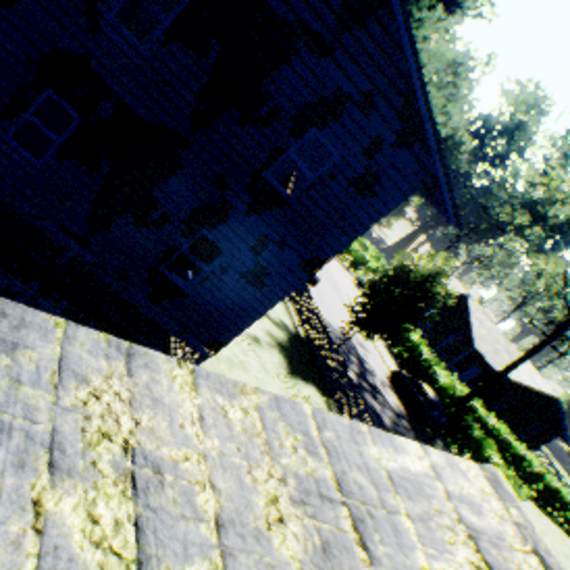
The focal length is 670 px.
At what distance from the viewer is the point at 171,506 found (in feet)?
7.99

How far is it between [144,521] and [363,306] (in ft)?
110

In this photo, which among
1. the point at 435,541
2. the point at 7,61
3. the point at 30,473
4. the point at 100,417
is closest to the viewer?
the point at 30,473

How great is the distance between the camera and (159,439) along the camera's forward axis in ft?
8.91

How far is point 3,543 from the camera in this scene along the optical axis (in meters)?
1.88

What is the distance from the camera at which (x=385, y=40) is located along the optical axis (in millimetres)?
15514

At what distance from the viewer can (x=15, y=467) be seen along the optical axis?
7.06 feet

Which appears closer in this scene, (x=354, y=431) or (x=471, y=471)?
(x=354, y=431)

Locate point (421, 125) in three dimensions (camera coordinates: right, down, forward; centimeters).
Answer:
(295, -363, 1672)

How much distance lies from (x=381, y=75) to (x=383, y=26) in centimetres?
104

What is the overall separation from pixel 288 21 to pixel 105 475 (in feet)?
45.6

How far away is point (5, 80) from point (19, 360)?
43.1 ft

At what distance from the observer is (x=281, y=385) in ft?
85.0

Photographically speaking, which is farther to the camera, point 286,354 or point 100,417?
point 286,354

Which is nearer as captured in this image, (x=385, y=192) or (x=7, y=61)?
(x=7, y=61)

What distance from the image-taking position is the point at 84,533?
2093 millimetres

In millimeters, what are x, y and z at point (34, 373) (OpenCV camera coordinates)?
(-1042, 370, 2612)

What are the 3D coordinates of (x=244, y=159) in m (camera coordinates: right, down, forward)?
(-1.06, -2.94, 16.06)

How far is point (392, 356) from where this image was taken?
172 feet

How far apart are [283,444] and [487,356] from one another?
61303 mm

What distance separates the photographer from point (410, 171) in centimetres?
1726

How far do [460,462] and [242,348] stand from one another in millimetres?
21241

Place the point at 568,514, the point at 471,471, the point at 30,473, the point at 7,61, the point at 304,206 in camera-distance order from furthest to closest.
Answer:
the point at 568,514, the point at 304,206, the point at 7,61, the point at 471,471, the point at 30,473
